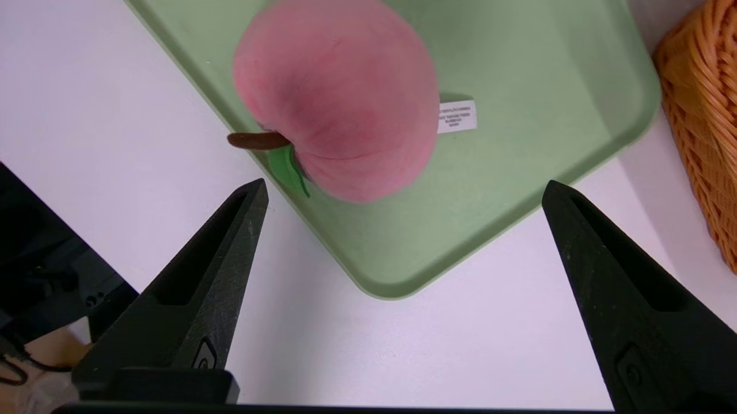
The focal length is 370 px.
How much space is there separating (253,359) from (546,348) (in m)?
0.255

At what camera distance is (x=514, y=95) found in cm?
27.0

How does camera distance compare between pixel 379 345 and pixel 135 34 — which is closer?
pixel 135 34

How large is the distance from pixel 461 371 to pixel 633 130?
241mm

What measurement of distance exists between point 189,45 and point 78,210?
14.5cm

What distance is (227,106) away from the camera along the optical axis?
256 millimetres

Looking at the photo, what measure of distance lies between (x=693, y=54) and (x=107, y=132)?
35.8cm

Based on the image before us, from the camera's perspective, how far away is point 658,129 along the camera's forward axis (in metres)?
0.290

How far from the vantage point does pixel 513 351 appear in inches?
12.98

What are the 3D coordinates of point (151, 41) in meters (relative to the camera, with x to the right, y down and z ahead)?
(-0.145, -0.111, 0.243)

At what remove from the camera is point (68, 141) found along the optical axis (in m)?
0.255

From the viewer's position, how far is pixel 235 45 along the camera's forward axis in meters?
0.247

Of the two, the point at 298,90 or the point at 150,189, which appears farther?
the point at 150,189

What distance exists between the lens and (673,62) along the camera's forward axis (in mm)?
244

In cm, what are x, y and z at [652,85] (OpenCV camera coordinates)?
(20.4, -9.0, 26.9)

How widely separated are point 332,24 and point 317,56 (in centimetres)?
1.8

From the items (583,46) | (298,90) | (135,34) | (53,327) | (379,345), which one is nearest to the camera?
(298,90)

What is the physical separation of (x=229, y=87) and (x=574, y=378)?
1.256ft

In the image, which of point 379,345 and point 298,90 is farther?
point 379,345

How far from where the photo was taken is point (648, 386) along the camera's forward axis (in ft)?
0.235

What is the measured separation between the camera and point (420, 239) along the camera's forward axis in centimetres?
29.4

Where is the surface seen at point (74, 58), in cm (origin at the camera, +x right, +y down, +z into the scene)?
(-19.5, -9.9, 24.2)

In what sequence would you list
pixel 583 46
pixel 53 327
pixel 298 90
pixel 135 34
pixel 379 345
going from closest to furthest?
pixel 298 90, pixel 135 34, pixel 583 46, pixel 379 345, pixel 53 327
